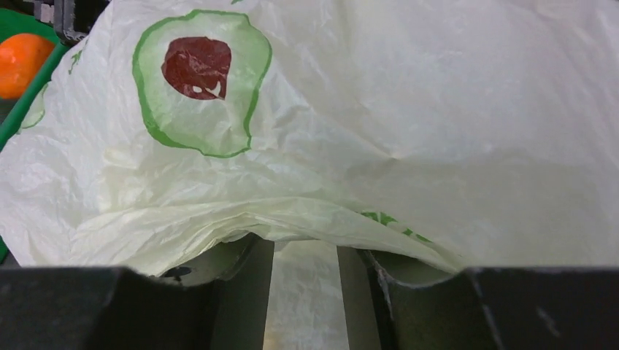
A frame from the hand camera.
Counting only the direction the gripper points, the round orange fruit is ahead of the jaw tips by 23.0 cm.
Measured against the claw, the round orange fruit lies left.
